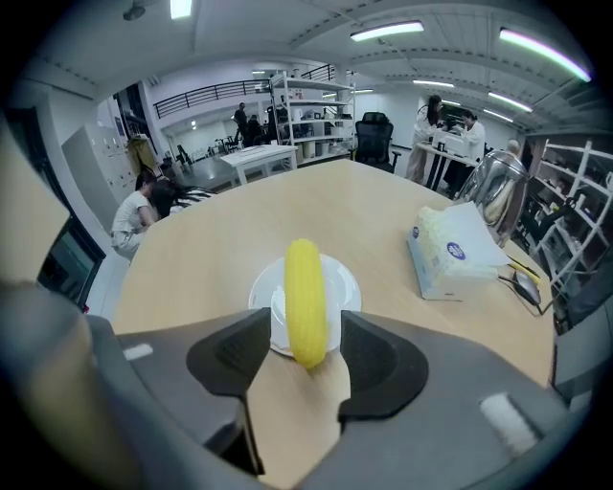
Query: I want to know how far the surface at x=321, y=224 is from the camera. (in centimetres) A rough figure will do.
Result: 31 cm
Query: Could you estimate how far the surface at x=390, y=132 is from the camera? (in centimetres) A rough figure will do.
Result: 149 cm
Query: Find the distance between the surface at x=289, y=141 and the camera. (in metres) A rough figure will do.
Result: 2.63 m
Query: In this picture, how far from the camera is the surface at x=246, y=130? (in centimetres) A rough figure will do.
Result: 340 cm
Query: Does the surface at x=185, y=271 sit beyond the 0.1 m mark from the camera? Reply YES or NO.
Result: YES
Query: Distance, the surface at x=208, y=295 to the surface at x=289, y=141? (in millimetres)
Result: 3216 mm
